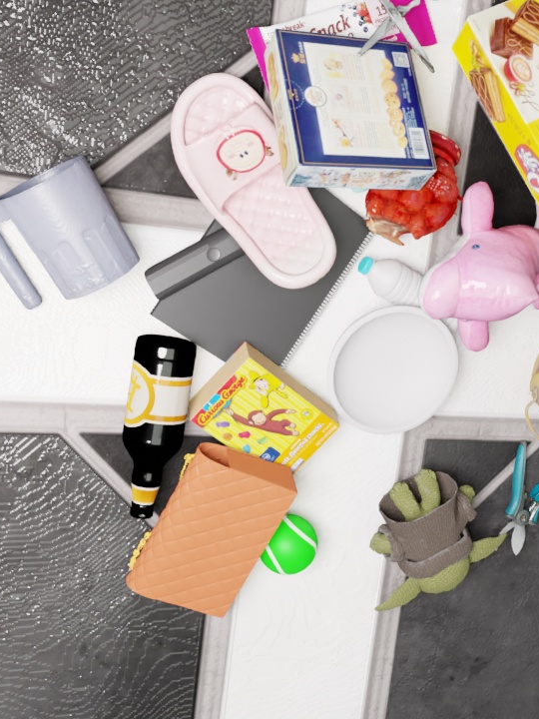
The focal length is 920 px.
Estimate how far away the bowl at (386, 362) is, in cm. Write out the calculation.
Edges: (329, 369), (458, 369)
Real size ≈ 14.2 cm
Size in pixels = 458 - 329 = 129 px
Distance from the camera = focal length × real size / size in pixels = 920 × 14.2 / 129 = 101.3 cm
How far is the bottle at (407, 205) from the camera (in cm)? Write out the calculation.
Edges: (371, 232), (458, 145)
Real size ≈ 12.8 cm
Size in pixels = √((458 - 371)² + (232 - 145)²) = 123 px
Distance from the camera = focal length × real size / size in pixels = 920 × 12.8 / 123 = 95.7 cm
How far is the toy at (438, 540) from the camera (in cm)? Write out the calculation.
Edges: (429, 469), (429, 593)
Real size ≈ 14.4 cm
Size in pixels = 593 - 469 = 124 px
Distance from the camera = focal length × real size / size in pixels = 920 × 14.4 / 124 = 106.8 cm
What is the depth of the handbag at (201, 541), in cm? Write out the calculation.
Edges: (253, 455), (166, 603)
Real size ≈ 17.7 cm
Size in pixels = √((253 - 166)² + (603 - 455)²) = 172 px
Distance from the camera = focal length × real size / size in pixels = 920 × 17.7 / 172 = 94.7 cm
